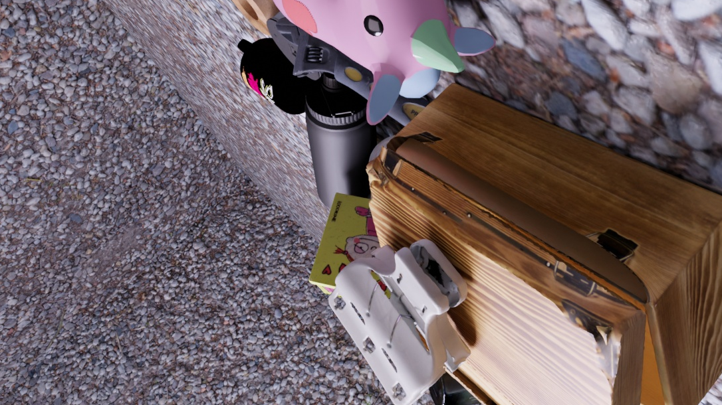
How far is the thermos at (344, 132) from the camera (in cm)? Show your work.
Edges: (332, 77), (351, 195)
Physical size across the view ≈ 15.2 cm
Size in the image = √((351 - 332)² + (195 - 77)²) = 120 px
Focal length ≈ 610 px
Distance = focal length × physical size / size in the image = 610 × 15.2 / 120 = 77.3 cm
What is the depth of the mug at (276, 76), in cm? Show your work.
Edges: (238, 43), (305, 110)
Physical size across the view ≈ 13.3 cm
Size in the image = √((305 - 238)² + (110 - 43)²) = 95 px
Distance = focal length × physical size / size in the image = 610 × 13.3 / 95 = 85.4 cm
